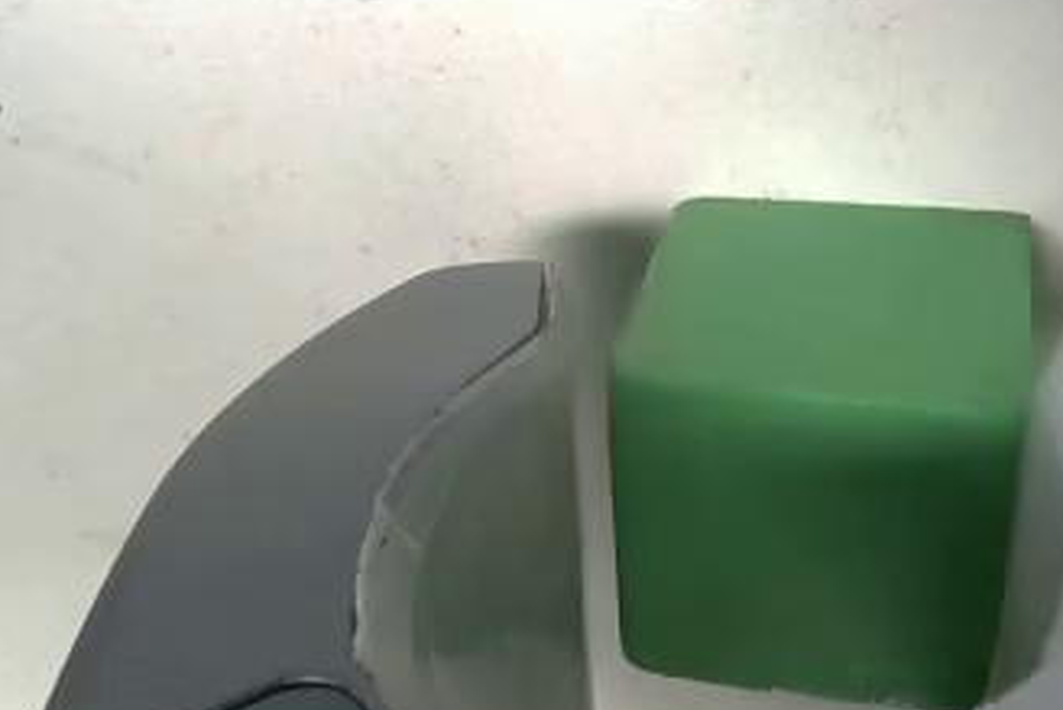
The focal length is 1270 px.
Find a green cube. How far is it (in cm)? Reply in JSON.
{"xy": [818, 358], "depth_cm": 11.6}
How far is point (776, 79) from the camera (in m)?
0.14
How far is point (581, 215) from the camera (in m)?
0.16
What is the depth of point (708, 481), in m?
0.12
